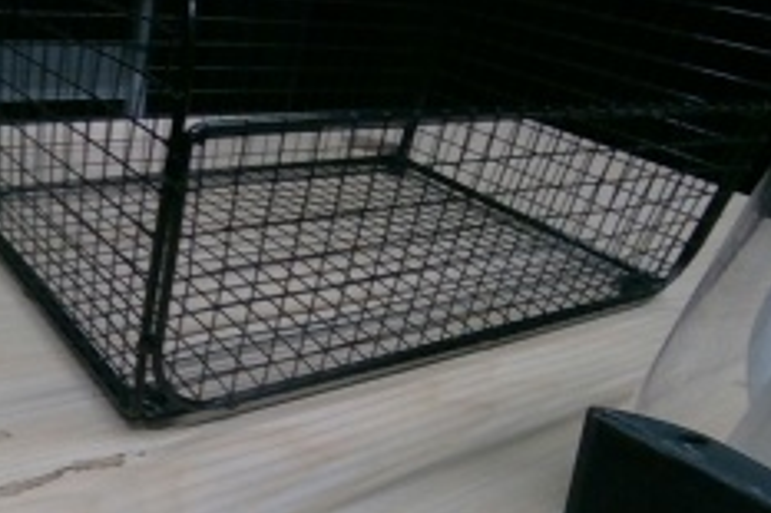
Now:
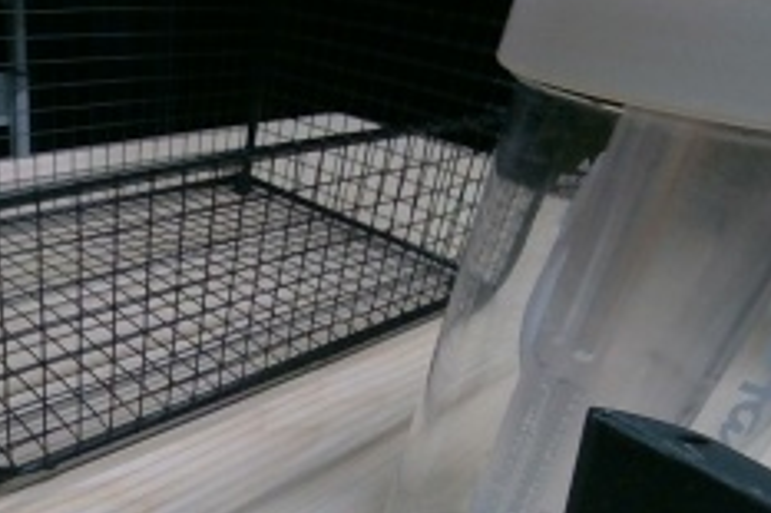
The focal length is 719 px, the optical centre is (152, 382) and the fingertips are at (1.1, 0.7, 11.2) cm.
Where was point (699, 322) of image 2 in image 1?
out of view
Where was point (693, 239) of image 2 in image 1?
out of view
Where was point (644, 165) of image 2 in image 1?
out of view
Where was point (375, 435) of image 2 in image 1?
[553, 419]
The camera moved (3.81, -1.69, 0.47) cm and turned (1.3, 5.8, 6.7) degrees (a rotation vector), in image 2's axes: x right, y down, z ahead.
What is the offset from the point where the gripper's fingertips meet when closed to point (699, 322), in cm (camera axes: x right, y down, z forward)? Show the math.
Same point in image 1: out of view, so can't triangulate
Estimated depth ≈ 13.1 cm
Right of the camera = (x - centre x) × depth / focal length = (699 - 152) × 13.1 / 719 = 10.0 cm
Down from the camera = (y - centre y) × depth / focal length = (322 - 382) × 13.1 / 719 = -1.1 cm
Offset = (right, down, depth) - fingertips = (10.0, -1.1, 13.1) - (1.1, 0.7, 11.2) = (8.9, -1.8, 1.9) cm
If I closed now, would that point be between the fingertips? no
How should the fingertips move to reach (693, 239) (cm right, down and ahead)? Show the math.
Same point in image 1: out of view, so can't triangulate
Estimated depth ≈ 12.5 cm
Right of the camera = (x - centre x) × depth / focal length = (693 - 152) × 12.5 / 719 = 9.4 cm
Down from the camera = (y - centre y) × depth / focal length = (239 - 382) × 12.5 / 719 = -2.5 cm
Offset = (right, down, depth) - fingertips = (9.4, -2.5, 12.5) - (1.1, 0.7, 11.2) = (8.3, -3.2, 1.3) cm
If I closed now, would that point be between the fingertips? no
